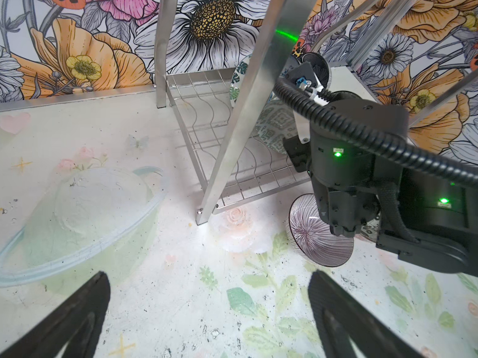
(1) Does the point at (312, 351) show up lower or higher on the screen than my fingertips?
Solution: lower
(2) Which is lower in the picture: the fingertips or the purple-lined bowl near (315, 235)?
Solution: the fingertips
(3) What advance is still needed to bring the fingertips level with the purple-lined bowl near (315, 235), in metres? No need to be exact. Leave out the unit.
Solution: 0.22
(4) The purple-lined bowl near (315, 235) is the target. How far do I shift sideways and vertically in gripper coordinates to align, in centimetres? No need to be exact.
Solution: right by 20, down by 19
